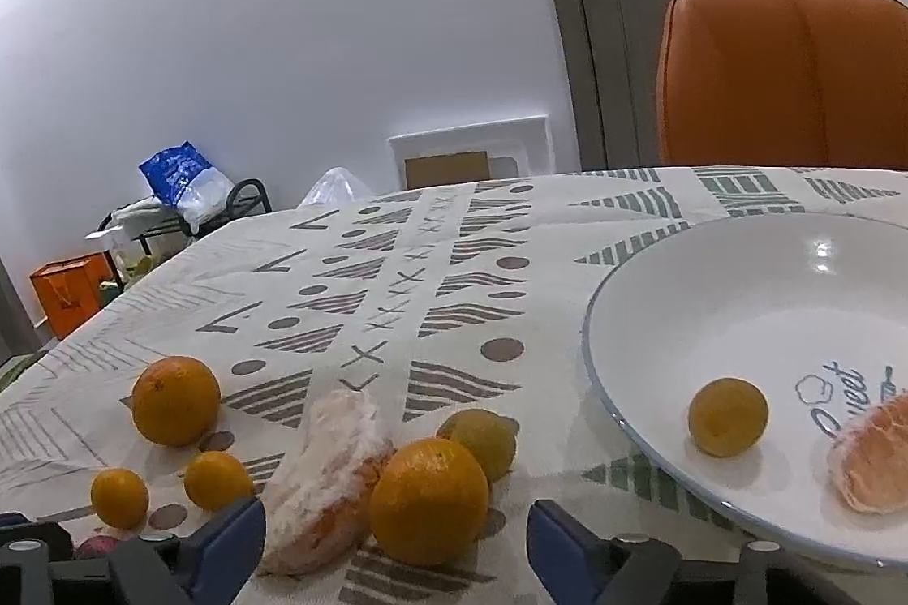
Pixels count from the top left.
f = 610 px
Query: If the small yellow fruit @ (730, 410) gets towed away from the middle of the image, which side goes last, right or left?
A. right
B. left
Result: B
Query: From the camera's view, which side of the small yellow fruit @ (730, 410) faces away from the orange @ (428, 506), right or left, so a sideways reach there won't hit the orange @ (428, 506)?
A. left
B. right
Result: B
